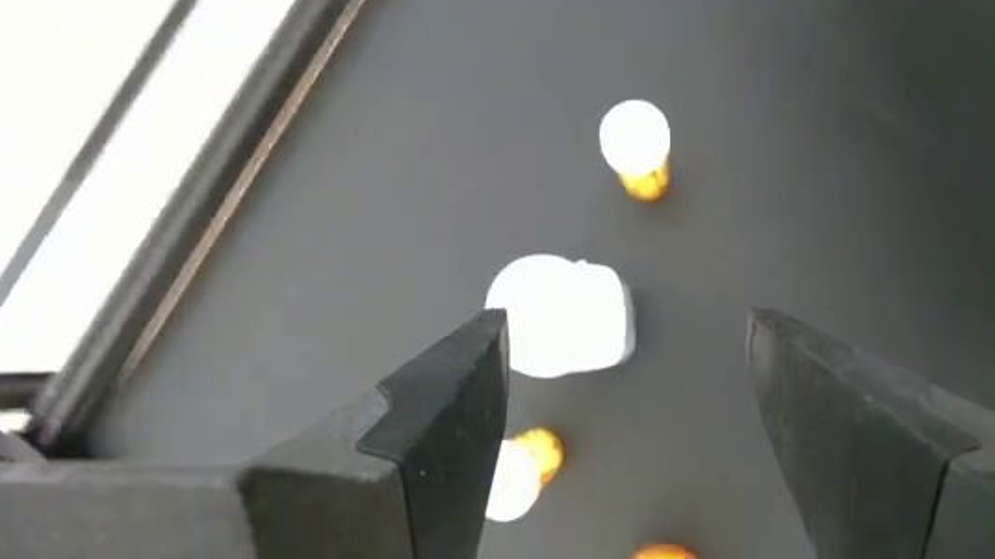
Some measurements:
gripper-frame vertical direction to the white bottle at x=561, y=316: down
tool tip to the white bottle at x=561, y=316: 10 centimeters
